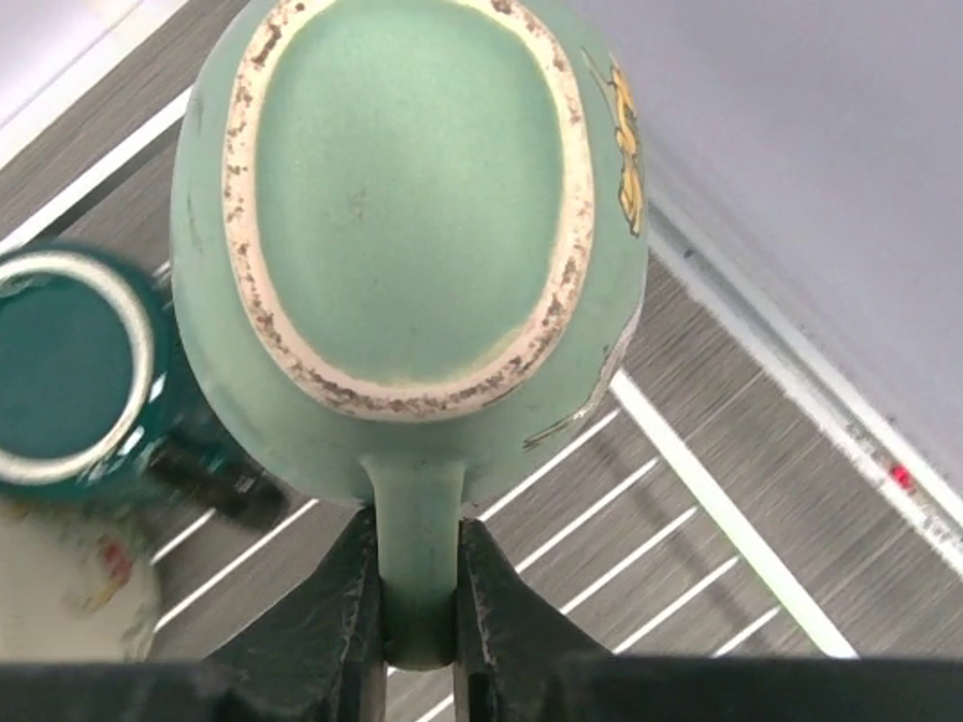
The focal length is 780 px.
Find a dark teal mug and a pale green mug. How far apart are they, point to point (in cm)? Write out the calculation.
Dark teal mug: at (78, 422), depth: about 23.5 cm
Pale green mug: at (411, 251), depth: about 9.0 cm
Difference in the image plane: about 10.7 cm
Depth difference = 23.5 - 9.0 = 14.5 cm
Total distance = sqrt(difference in the image plane^2 + depth difference^2) = sqrt(10.7^2 + 14.5^2) = 18.0 cm
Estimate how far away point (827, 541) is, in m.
0.333
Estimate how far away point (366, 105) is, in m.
0.086
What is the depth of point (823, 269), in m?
0.324
